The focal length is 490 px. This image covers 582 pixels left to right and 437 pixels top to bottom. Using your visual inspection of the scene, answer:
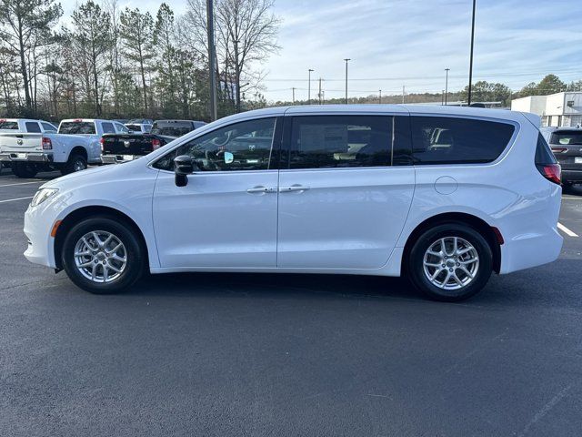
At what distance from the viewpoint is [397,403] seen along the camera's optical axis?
313cm

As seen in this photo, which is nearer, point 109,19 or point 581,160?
point 581,160

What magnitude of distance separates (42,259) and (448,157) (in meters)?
4.29

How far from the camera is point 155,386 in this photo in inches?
131

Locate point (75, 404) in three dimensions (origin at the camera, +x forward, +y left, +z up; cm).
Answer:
(310, 137, -118)

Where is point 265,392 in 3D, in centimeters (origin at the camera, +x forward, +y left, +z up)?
(326, 17, -116)

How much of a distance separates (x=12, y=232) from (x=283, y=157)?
222 inches

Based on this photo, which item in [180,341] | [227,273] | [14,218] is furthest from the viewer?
[14,218]

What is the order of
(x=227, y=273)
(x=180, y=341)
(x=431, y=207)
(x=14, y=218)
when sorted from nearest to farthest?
(x=180, y=341) < (x=431, y=207) < (x=227, y=273) < (x=14, y=218)

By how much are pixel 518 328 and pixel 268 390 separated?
7.98 ft

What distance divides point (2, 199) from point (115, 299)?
8.37m

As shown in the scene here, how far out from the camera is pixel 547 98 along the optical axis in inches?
2276

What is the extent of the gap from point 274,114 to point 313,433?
3166mm

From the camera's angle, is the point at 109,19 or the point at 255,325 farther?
the point at 109,19

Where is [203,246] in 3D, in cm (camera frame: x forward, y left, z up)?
(495, 89, -28)

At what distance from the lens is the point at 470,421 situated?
294 cm

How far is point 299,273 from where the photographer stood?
5.46 metres

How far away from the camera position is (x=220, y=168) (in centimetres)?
494

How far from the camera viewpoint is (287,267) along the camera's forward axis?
4.95m

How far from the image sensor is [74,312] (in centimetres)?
464

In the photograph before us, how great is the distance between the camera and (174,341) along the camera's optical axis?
159 inches

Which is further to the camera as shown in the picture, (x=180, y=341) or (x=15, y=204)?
(x=15, y=204)

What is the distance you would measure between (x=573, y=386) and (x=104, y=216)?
14.3ft
